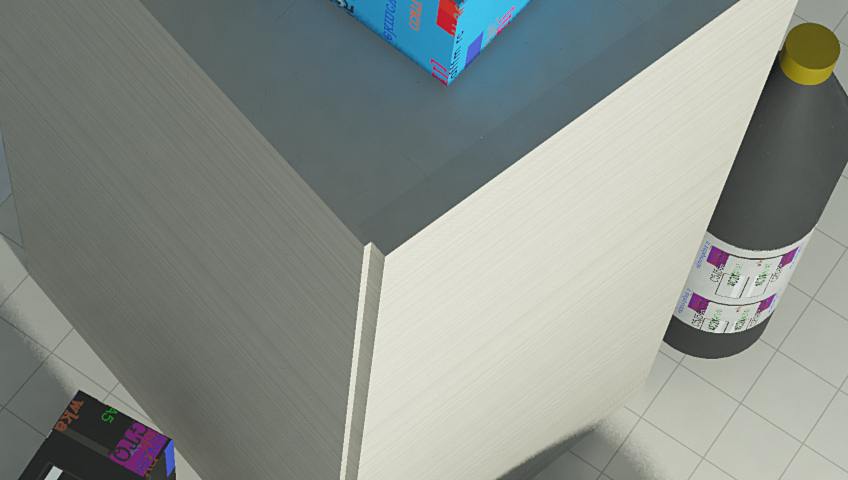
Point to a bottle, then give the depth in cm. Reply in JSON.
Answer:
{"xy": [767, 201], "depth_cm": 124.9}

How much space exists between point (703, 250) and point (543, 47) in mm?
407

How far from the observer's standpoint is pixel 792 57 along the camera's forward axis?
1.180 metres

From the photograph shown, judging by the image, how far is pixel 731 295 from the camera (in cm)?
135.6

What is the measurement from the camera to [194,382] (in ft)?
4.091

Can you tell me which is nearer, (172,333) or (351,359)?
(351,359)

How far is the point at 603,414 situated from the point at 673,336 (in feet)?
0.248

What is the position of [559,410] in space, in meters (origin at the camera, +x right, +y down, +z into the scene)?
(0.080, 0.101, 1.304)

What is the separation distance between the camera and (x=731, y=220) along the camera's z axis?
1.280 metres

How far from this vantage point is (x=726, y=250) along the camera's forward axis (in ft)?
4.296

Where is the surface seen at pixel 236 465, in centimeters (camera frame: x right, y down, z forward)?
(-10.9, 13.1, 128.1)

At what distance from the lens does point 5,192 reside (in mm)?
2427

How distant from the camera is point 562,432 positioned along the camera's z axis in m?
1.353

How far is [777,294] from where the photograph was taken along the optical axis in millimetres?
1380

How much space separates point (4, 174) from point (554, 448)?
1215mm

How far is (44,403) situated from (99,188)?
0.874 ft

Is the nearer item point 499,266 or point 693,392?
point 499,266

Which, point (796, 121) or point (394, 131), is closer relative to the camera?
point (394, 131)
